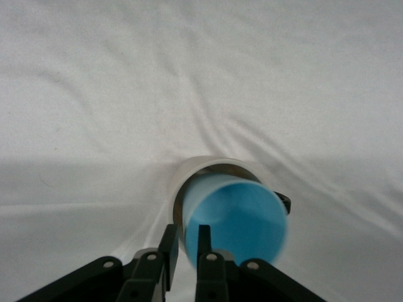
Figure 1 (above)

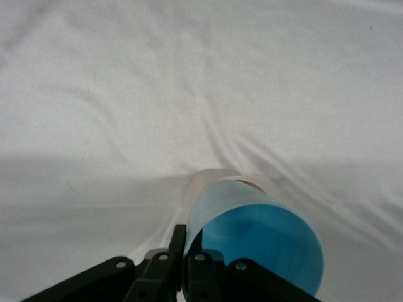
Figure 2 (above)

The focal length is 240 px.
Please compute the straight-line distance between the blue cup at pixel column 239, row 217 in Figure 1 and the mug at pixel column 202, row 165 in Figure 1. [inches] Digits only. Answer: 2.6
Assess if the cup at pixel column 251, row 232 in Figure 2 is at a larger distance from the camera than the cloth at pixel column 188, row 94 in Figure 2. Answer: Nope
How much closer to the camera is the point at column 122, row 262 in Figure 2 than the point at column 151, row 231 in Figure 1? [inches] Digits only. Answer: 6.8
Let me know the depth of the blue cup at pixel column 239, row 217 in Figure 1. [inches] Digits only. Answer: 9.9
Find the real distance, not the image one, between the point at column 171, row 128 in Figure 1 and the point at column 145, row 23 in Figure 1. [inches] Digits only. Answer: 4.7
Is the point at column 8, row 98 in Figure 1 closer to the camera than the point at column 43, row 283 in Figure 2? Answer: Yep
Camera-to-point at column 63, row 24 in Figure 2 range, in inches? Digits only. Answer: 10.9
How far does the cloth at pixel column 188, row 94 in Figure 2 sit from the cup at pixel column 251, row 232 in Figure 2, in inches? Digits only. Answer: 7.2
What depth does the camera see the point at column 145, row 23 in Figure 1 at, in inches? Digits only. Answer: 10.5
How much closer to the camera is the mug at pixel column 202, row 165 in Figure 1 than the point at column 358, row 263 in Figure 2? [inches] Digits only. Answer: 3.8
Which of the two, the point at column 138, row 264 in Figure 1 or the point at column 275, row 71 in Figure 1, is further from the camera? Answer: point at column 275, row 71 in Figure 1
